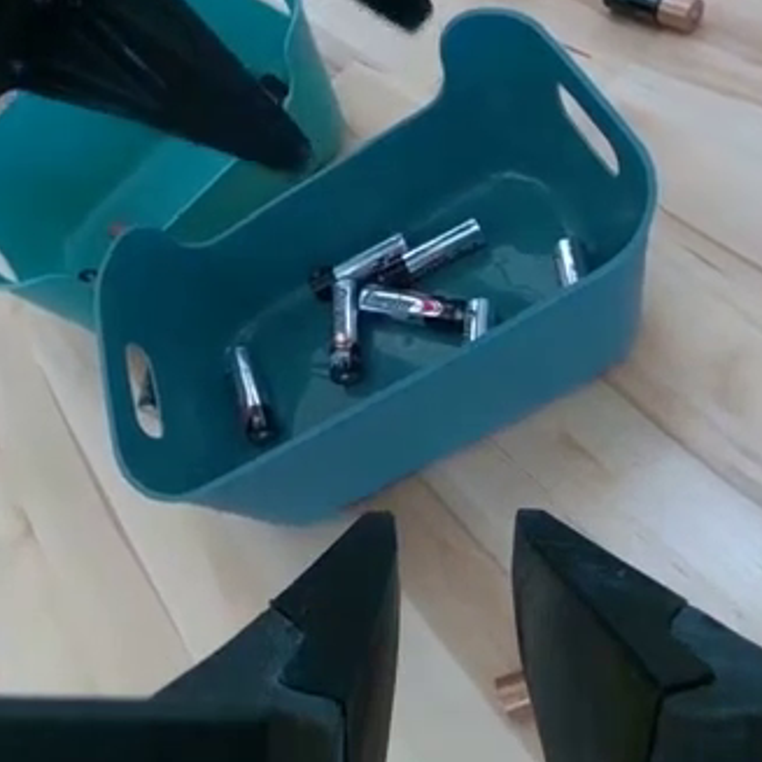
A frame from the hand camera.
How far is the battery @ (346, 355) from the fingertips along the camera's axes (x forward, y left, z up)? Express x, y, z in m as the signed offset from the fingertips to it. [0.219, 0.023, 0.047]
